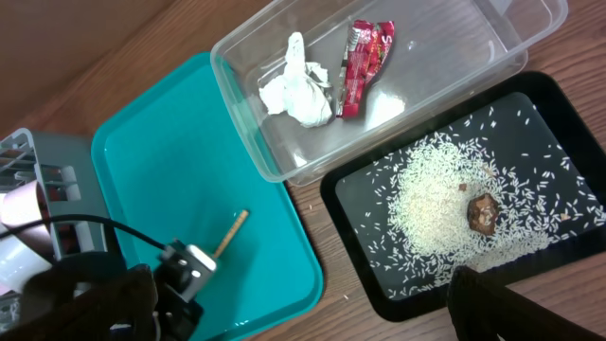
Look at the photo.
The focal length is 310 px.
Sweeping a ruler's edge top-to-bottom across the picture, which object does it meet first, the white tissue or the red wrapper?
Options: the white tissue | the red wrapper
the red wrapper
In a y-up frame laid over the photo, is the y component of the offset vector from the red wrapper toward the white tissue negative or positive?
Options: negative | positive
negative
